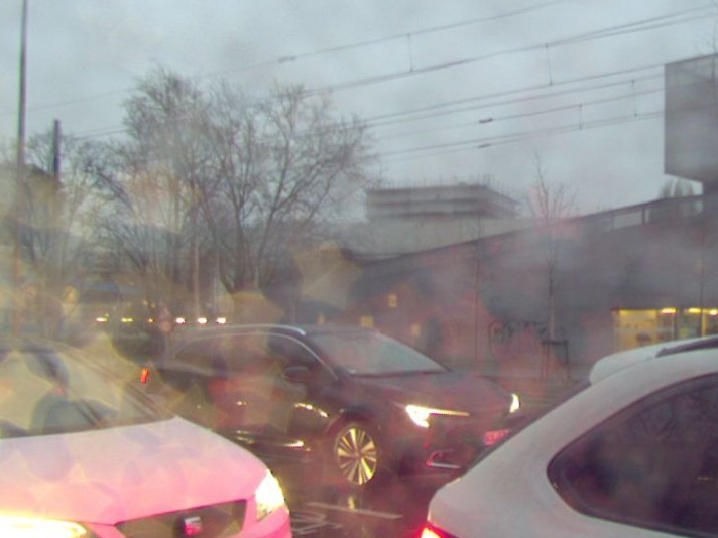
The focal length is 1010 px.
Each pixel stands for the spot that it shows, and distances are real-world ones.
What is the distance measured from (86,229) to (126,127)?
6.90 m

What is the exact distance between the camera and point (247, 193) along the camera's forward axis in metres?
72.9

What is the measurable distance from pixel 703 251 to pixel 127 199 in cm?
3921

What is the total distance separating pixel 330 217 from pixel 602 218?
115ft

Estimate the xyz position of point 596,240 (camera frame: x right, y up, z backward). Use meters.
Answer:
(11.33, 1.36, -46.98)

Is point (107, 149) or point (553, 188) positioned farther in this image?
point (107, 149)

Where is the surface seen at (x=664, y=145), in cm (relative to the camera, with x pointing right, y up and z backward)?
(1378, 541, -4436)

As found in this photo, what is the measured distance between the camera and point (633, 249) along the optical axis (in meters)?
45.5

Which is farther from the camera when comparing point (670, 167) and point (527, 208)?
point (670, 167)

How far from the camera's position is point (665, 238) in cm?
4415

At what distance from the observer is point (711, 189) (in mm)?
46273

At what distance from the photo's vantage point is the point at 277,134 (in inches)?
3111

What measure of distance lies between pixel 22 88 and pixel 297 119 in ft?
200

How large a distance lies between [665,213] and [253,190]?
3772 centimetres

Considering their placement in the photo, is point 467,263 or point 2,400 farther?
point 467,263

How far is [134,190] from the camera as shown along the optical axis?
68784 millimetres

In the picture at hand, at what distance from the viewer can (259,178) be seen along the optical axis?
7427cm

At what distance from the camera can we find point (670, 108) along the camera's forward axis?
4437 cm

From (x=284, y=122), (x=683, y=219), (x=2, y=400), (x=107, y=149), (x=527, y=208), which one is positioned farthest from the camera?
(x=284, y=122)

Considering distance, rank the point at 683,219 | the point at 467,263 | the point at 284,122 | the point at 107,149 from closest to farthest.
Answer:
1. the point at 683,219
2. the point at 467,263
3. the point at 107,149
4. the point at 284,122

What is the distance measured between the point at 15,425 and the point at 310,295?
56892mm

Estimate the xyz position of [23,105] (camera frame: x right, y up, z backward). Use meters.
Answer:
(-6.45, 3.09, -20.57)

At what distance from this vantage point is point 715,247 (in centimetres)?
4219
